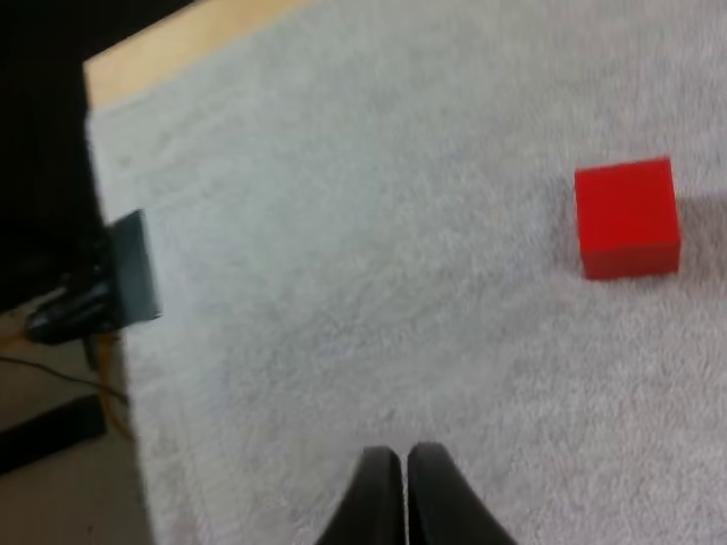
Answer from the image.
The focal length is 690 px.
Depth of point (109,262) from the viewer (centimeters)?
~41.2 cm

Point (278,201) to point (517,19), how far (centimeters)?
~16.1 cm

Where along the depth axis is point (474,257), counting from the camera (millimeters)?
~337 mm

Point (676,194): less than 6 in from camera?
no

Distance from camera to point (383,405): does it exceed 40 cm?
no

